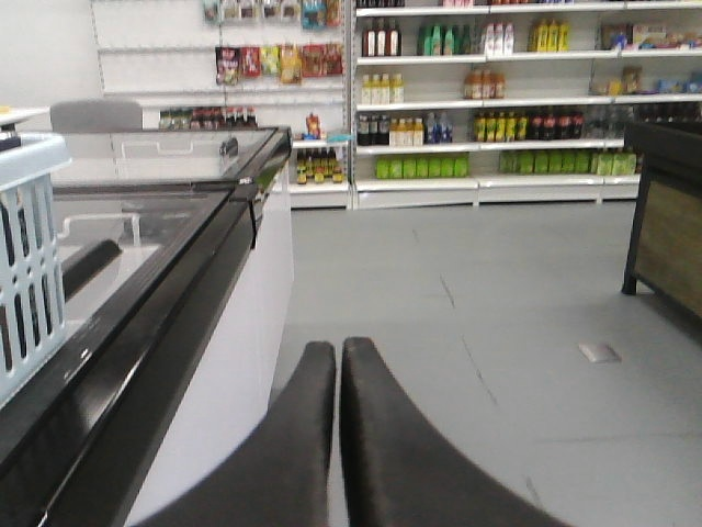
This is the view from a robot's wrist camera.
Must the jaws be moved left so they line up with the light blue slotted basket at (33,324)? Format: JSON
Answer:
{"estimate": true}
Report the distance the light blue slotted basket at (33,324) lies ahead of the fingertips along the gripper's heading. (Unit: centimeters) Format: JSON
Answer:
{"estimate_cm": 22}
